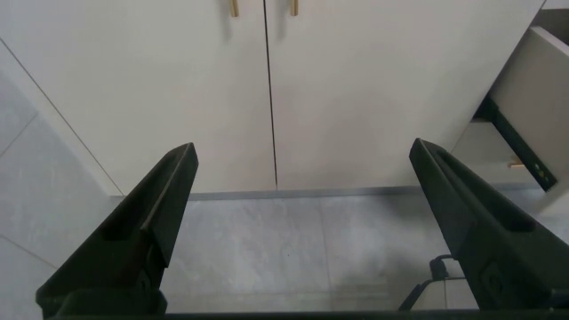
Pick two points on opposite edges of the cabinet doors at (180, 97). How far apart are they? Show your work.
Actual span ~ 36.8 cm
Edge pixels: (48, 97), (268, 97)
Span in pixels = 268 - 48 = 220 px
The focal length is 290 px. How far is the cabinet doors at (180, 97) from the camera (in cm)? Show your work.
Depth = focal length * actual span / span in pixels = 290 * 36.8 / 220 = 48.5 cm
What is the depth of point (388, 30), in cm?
43.1
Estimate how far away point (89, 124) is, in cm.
53.3
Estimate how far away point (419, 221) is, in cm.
79.3
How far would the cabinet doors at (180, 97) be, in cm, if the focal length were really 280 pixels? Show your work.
Depth = focal length * actual span / span in pixels = 280 * 36.8 / 220 = 46.8 cm
